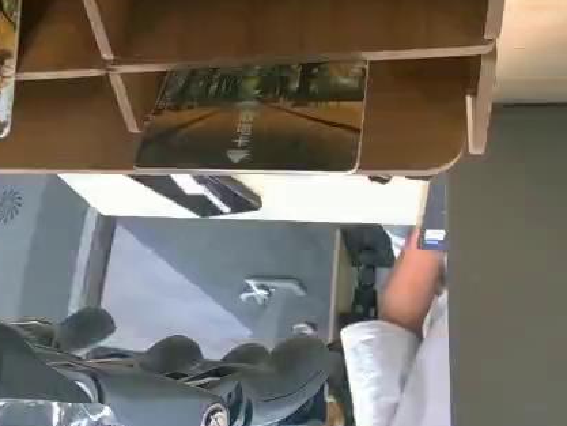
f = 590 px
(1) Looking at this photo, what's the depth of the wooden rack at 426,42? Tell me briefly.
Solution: The wooden rack at 426,42 sits 14.6 centimetres from the camera.
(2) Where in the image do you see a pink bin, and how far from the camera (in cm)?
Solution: I can't tell, because I don't see any pink bin.
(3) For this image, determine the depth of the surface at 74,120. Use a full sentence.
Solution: Judging by eye, the surface at 74,120 is 18.9 centimetres from the camera.
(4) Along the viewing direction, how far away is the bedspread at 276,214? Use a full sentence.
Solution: I'd need a view that shows the bedspread, and this one doesn't.
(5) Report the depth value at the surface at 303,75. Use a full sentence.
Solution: Along the camera's viewing axis, the surface at 303,75 is 14.9 centimetres out.
